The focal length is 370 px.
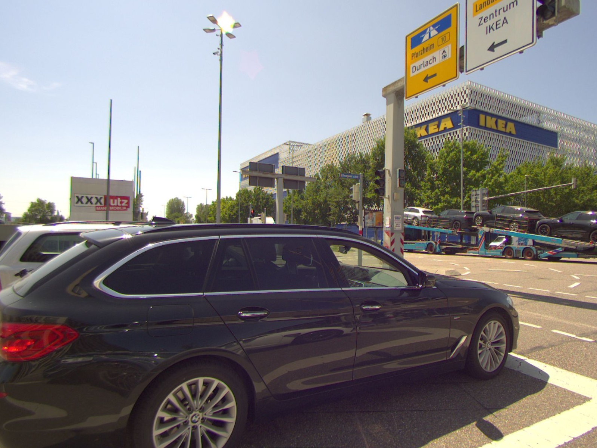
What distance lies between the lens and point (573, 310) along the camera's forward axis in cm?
662

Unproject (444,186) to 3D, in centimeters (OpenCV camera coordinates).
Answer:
(2024, -496, 5053)

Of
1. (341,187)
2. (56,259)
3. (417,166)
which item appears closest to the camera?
(56,259)

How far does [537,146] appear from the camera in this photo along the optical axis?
3105 inches

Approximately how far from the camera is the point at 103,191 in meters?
33.6

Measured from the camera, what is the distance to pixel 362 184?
2770 inches

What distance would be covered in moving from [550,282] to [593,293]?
6.11 feet

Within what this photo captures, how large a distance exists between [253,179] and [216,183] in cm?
502

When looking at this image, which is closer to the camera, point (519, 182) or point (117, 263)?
point (117, 263)

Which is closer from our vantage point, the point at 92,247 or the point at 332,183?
the point at 92,247

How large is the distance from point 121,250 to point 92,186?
3561 centimetres

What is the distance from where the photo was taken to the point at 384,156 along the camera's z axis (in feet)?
37.6

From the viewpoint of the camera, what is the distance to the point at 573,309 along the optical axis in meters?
6.65

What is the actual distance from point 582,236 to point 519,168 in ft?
133

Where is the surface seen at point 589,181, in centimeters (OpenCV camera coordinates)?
(4361, -616, 5438)

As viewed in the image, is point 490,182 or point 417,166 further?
point 417,166

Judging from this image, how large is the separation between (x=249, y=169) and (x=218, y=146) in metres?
4.28

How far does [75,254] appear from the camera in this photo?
2086mm

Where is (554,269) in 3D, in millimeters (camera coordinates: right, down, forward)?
(9801, 1682, 13890)

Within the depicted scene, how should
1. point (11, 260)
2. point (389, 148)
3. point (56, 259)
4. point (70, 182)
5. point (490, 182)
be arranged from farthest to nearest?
point (490, 182) → point (70, 182) → point (389, 148) → point (11, 260) → point (56, 259)

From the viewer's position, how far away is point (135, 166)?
44536mm

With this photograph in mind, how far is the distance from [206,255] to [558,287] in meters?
10.1

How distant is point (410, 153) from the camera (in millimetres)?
62934
